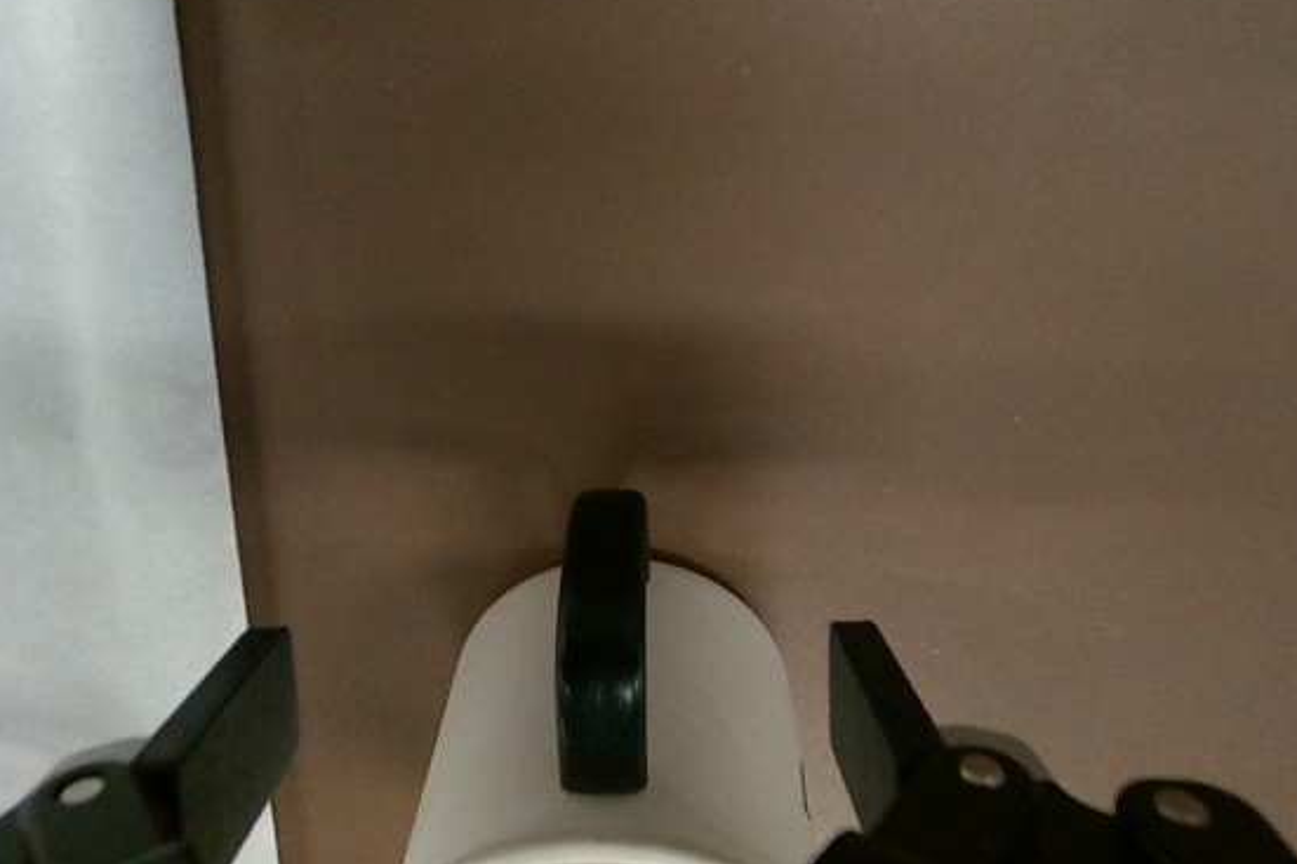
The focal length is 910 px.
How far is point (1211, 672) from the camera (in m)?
0.243
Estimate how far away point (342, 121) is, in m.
0.196
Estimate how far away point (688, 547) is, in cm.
23.4
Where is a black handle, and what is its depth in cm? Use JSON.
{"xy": [601, 608], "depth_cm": 17.3}
